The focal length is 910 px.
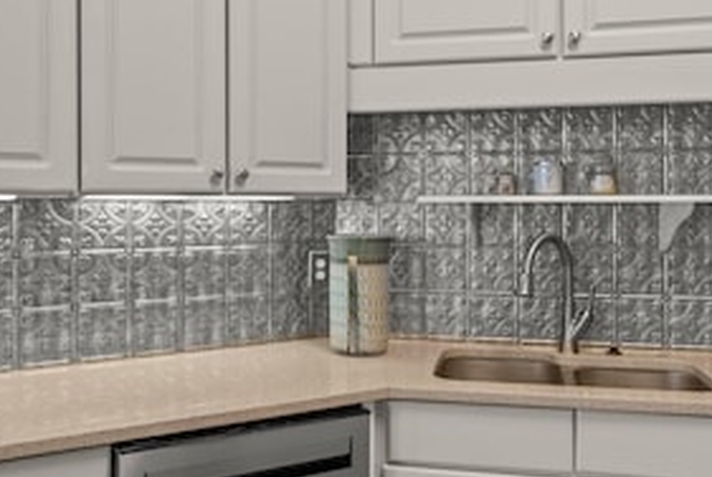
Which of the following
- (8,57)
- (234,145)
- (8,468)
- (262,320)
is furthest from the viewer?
(262,320)

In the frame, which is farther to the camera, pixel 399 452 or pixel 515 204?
pixel 515 204

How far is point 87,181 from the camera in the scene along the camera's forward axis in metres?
2.16

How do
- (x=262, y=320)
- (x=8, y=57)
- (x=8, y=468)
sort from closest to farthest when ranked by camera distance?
(x=8, y=468) < (x=8, y=57) < (x=262, y=320)

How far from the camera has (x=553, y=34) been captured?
2.48 m

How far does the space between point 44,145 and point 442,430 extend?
1160 millimetres

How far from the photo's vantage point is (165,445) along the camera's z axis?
1.86 metres

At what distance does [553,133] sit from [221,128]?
106cm

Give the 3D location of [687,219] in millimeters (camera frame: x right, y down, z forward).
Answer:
(984, -58, 2699)

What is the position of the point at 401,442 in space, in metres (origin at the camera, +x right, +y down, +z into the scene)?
(0.11, 0.50, 2.25)

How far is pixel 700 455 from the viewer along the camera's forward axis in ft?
6.76

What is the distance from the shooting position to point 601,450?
83.5 inches

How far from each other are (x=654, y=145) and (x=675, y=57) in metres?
0.38

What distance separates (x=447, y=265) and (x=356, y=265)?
0.45 m

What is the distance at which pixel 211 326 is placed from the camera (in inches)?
108

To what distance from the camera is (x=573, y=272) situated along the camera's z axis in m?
2.78

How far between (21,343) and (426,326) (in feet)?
4.10

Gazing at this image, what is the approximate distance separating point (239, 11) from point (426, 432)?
1199 mm

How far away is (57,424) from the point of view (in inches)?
70.3

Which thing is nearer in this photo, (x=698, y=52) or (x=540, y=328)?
(x=698, y=52)

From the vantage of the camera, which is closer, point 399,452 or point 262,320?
point 399,452

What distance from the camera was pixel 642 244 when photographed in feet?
9.00

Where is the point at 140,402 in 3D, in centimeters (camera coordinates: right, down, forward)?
(-48, 36, 202)
